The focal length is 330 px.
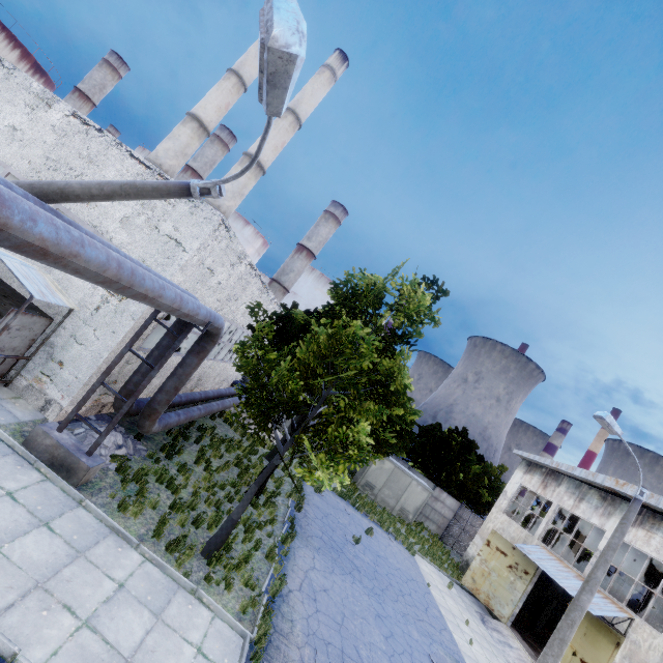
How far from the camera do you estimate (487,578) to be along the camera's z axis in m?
20.4

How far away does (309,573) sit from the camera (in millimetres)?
11477

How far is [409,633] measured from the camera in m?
12.3

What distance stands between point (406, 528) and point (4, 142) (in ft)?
97.5

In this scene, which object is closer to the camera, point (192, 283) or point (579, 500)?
point (192, 283)

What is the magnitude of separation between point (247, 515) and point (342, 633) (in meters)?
4.46

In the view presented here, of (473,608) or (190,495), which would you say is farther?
(473,608)

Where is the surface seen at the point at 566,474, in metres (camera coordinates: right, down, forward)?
(15.82, 9.67, 22.34)

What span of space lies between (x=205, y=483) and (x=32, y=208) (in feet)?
36.3

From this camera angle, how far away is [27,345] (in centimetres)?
989

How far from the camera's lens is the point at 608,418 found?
429 inches

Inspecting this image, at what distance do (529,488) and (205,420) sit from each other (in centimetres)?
2318

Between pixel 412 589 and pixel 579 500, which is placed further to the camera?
pixel 579 500

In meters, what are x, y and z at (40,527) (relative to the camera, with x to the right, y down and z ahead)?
(-5.82, 3.93, 6.64)

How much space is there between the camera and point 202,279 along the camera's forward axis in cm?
1207

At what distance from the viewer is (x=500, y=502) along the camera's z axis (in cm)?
2581

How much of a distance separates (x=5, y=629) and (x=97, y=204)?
10.6 meters

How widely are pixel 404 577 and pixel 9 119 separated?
81.5 ft

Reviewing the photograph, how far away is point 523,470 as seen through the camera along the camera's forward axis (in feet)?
84.8

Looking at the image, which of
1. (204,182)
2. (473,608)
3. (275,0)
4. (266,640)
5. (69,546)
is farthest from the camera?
(473,608)

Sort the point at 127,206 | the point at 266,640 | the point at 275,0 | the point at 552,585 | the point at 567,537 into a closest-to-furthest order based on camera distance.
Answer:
the point at 275,0, the point at 266,640, the point at 127,206, the point at 552,585, the point at 567,537

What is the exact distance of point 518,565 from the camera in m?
20.1

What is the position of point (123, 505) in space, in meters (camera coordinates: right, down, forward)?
(-5.18, 4.33, 8.27)
